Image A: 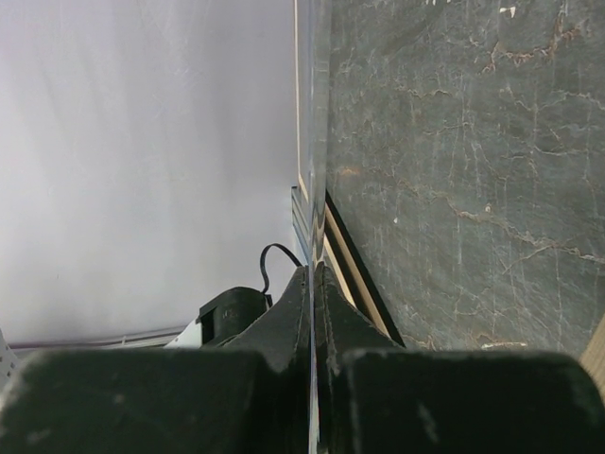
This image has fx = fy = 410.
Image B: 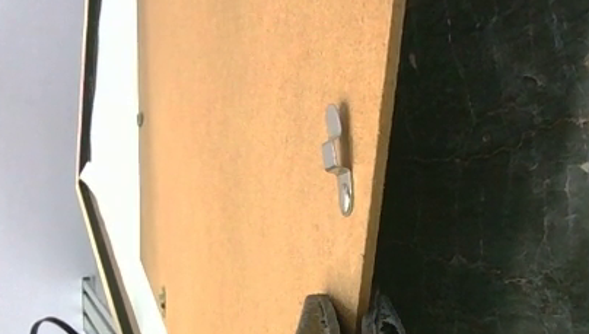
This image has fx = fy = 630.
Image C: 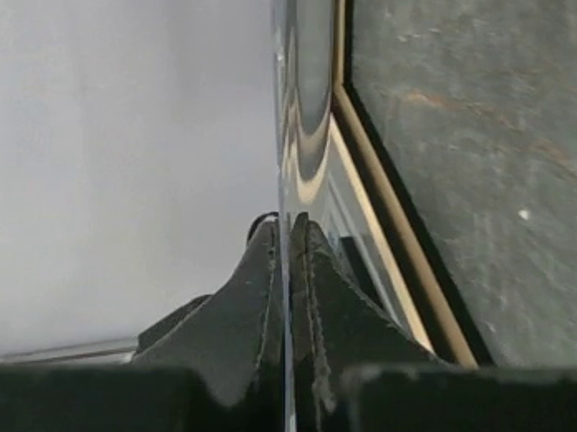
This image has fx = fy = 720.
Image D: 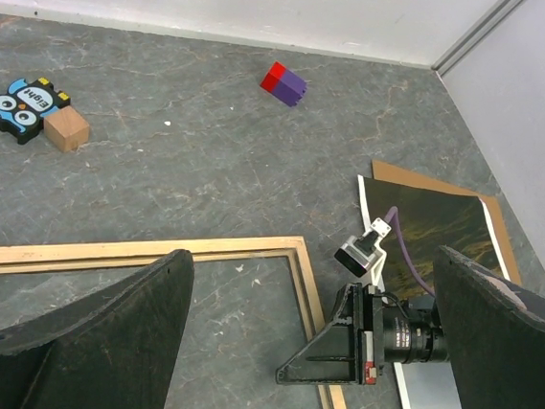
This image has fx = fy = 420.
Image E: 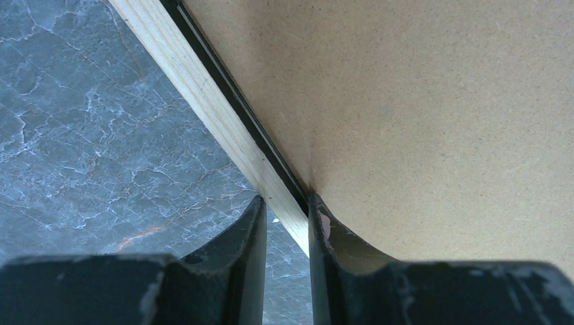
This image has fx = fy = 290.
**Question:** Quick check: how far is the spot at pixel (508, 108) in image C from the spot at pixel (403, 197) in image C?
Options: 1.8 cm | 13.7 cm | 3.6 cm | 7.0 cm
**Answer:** 13.7 cm

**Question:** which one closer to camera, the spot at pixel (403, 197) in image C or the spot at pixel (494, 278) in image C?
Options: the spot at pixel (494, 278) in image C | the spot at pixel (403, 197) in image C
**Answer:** the spot at pixel (494, 278) in image C

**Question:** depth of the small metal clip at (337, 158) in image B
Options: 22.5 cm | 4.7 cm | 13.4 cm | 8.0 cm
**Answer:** 13.4 cm

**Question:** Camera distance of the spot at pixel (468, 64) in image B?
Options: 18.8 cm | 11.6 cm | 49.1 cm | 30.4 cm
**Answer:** 18.8 cm

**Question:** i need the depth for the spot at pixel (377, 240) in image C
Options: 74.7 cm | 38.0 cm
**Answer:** 38.0 cm

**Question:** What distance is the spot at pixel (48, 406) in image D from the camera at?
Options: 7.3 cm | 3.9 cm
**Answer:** 7.3 cm

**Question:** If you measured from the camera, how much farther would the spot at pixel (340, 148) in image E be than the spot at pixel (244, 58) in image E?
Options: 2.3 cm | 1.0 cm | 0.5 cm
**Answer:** 2.3 cm

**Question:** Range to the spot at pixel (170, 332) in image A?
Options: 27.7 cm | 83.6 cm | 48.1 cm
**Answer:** 83.6 cm

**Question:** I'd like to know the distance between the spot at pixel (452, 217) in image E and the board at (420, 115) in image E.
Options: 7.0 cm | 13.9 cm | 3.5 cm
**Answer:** 7.0 cm

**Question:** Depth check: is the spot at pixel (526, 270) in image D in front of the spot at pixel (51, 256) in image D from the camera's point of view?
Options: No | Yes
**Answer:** No

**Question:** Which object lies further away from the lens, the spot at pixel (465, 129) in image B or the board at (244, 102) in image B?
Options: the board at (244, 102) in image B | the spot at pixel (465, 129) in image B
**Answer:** the board at (244, 102) in image B

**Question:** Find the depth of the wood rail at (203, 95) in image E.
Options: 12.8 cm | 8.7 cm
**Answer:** 12.8 cm

